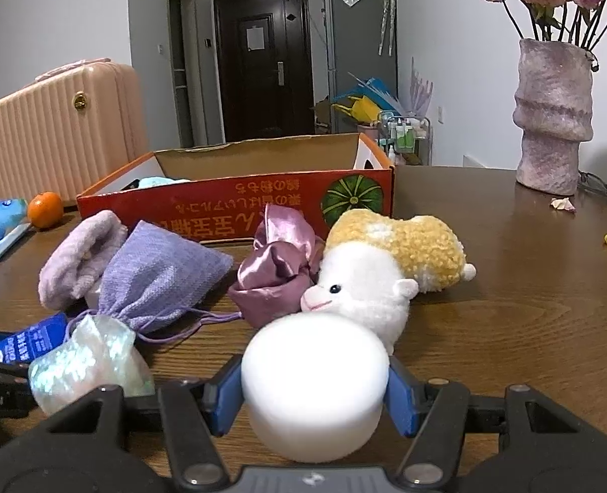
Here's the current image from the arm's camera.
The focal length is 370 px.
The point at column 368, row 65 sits 2757 mm from the camera.
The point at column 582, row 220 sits 394 mm from the camera.
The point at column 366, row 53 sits 2714 mm from the camera.
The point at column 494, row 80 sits 1094 mm from the camera.
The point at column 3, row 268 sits 381 mm from the camera.
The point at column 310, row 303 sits 210 mm from the camera.
